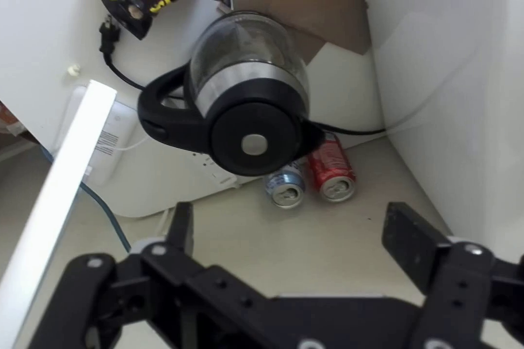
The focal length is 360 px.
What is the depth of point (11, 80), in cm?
57.5
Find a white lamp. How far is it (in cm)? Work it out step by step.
Pixel: (48, 208)
Endpoints: (30, 213), (63, 227)
Span in the image = √((63 − 30)² + (227 − 213)²) = 36 px
Real span ≈ 3.7 cm
Distance from the camera = focal length × real span ÷ span in the image = 360 × 3.7 ÷ 36 = 37.0 cm
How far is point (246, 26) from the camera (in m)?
0.46
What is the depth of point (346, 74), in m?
0.57
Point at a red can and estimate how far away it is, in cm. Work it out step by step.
Pixel: (330, 166)
Endpoints: (311, 177), (348, 160)
Span in the image = √((348 − 311)² + (177 − 160)²) = 41 px
Real span ≈ 6.2 cm
Distance from the camera = focal length × real span ÷ span in the image = 360 × 6.2 ÷ 41 = 54.4 cm
